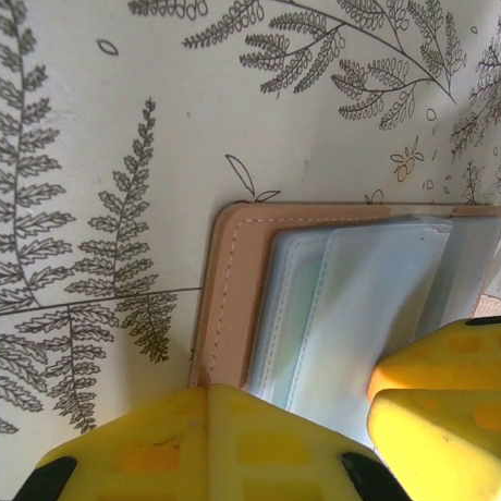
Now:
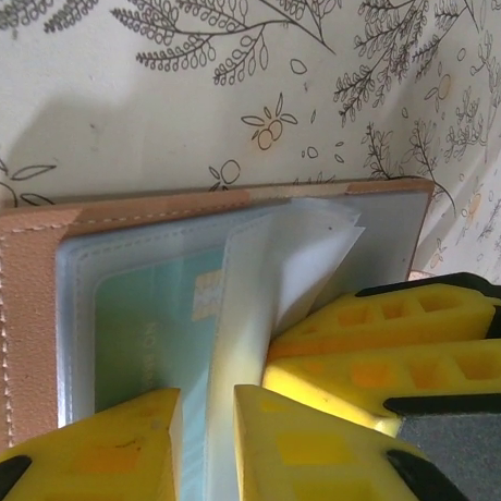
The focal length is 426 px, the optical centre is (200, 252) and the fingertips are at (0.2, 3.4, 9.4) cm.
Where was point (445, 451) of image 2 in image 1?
out of view
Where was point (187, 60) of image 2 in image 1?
[366, 111]
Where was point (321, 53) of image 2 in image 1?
[447, 103]
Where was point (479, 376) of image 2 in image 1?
out of view
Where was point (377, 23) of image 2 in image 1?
[487, 77]
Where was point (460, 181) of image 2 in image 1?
out of view
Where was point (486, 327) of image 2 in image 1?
out of view
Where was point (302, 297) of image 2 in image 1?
[403, 311]
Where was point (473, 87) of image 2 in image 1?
out of view
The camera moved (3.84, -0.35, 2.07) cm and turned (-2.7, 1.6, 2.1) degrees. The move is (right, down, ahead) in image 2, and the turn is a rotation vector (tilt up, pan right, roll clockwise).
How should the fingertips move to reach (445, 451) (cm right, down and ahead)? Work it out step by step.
Same point in image 1: out of view, so can't triangulate
Depth ≈ 8.8 cm
Right of the camera = (x − centre x) × depth / focal length = (445 − 200) × 8.8 / 426 = 5.1 cm
Down from the camera = (y − centre y) × depth / focal length = (451 − 252) × 8.8 / 426 = 4.1 cm
Offset = (right, down, depth) − fingertips = (5.1, 4.1, 8.8) − (0.2, 3.4, 9.4) = (4.9, 0.7, -0.6) cm
Between the fingers? maybe
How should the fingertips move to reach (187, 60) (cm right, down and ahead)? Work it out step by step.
Same point in image 1: (366, 111)
Lens distortion: small
Corrected for the turn = (366, 111) rotated by (2.7, -1.6, -2.1) degrees = (350, 84)
Parallax in x = 350 − 187 = 163 px
Pixels from centre = 350 − 200 = 150 px
Depth = (focal length × move right − pixels from centre × move ahead) / parallax = (426 × 3.84 − 150 × 2.07) / 163 = (1635.84 − 310.5) / 163 = 1325.34 / 163 = 8.1 cm
Right of the camera = (x − centre x) × depth / focal length = (187 − 200) × 8.1 / 426 = -0.2 cm
Down from the camera = (y − centre y) × depth / focal length = (60 − 252) × 8.1 / 426 = -3.7 cm
Offset = (right, down, depth) − fingertips = (-0.2, -3.7, 8.1) − (0.2, 3.4, 9.4) = (-0.4, -7.1, -1.3) cm
Between the fingers? no
